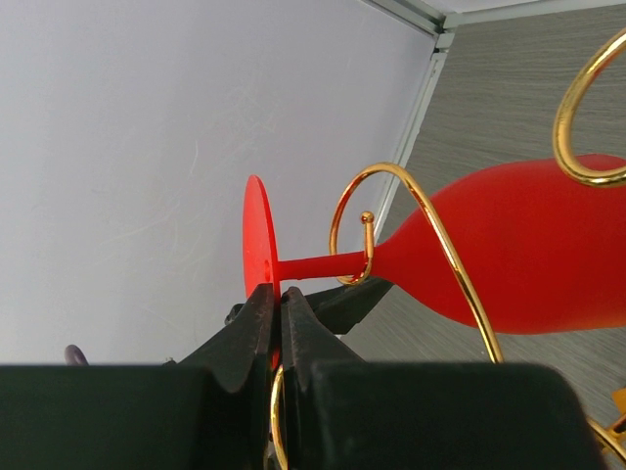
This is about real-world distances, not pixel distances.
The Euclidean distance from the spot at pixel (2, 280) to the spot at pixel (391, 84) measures 653 millimetres.
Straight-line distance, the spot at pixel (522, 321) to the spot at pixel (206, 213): 531 millimetres.
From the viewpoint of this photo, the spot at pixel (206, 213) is 644 millimetres away.
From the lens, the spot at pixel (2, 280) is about 545 millimetres away.
